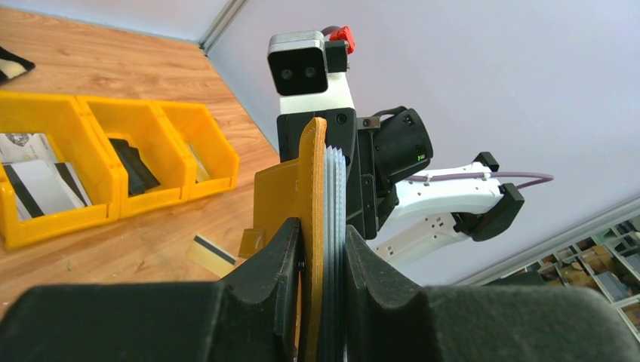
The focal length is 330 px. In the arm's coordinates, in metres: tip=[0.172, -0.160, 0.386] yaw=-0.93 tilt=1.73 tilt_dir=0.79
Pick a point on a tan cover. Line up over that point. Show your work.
Tan cover: pixel (313, 188)
Going straight down, the gripper lands: below the picture
Gap right in the picture ≈ -0.024 m
Gap up in the picture ≈ -0.013 m, after correcting for the viewing angle (in raw pixels, the point is above the landing spot)
Picture right, in the arm's axes = (cos(yaw), sin(yaw)) = (cos(-0.93), sin(-0.93)) = (0.598, -0.802)
Picture up, in the arm's axes = (-sin(yaw), cos(yaw)) = (0.802, 0.598)
Move = gap right × picture right + gap up × picture up = -0.024 × (0.598, -0.802) + (-0.013) × (0.802, 0.598) = (-0.025, 0.011) m
New position = tip + move = (0.172, -0.160) + (-0.025, 0.011) = (0.147, -0.149) m
Distance to move = √((-0.025)² + 0.011²) = 0.027 m
Lined up before moving (within 0.02 m)? 0.027 ≥ 0.02, so no
